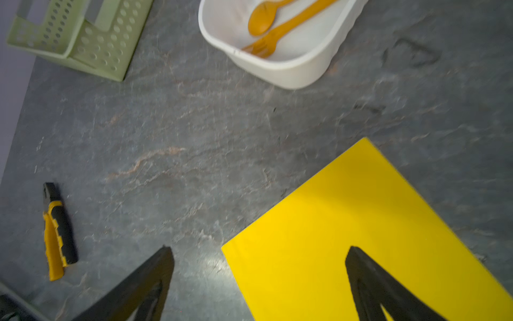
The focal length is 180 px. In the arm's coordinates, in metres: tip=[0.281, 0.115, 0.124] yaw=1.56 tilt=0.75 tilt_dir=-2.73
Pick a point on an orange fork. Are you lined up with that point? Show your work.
Orange fork: pixel (277, 36)
Where the gripper would land if lowered vertically: (294, 224)
Gap right in the image ≈ -0.010 m
Gap up in the image ≈ 0.216 m
Image right, in the arm's axes = (cos(yaw), sin(yaw)) = (cos(1.56), sin(1.56)) = (0.011, 1.000)
Image up, in the arm's axes = (-sin(yaw), cos(yaw)) = (-1.000, 0.011)
Move = gap right · image right + gap up · image up = -0.010 · (0.011, 1.000) + 0.216 · (-1.000, 0.011) = (-0.216, -0.008) m
New position = tip + move = (0.281, 0.115) + (-0.216, -0.008) = (0.065, 0.107) m
Length of the move = √((-0.216)² + (-0.008)²) = 0.216 m
Lined up (within 0.02 m)? 0.216 ≥ 0.02, so no
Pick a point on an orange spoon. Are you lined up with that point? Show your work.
Orange spoon: pixel (262, 21)
Where the gripper would land if lowered vertically: (294, 224)
Gap right in the image ≈ -0.029 m
Gap up in the image ≈ 0.240 m
Image right, in the arm's axes = (cos(yaw), sin(yaw)) = (cos(1.56), sin(1.56)) = (0.011, 1.000)
Image up, in the arm's axes = (-sin(yaw), cos(yaw)) = (-1.000, 0.011)
Move = gap right · image right + gap up · image up = -0.029 · (0.011, 1.000) + 0.240 · (-1.000, 0.011) = (-0.240, -0.026) m
New position = tip + move = (0.281, 0.115) + (-0.240, -0.026) = (0.041, 0.089) m
Length of the move = √((-0.240)² + (-0.026)²) = 0.241 m
Lined up (within 0.02 m)? 0.241 ≥ 0.02, so no
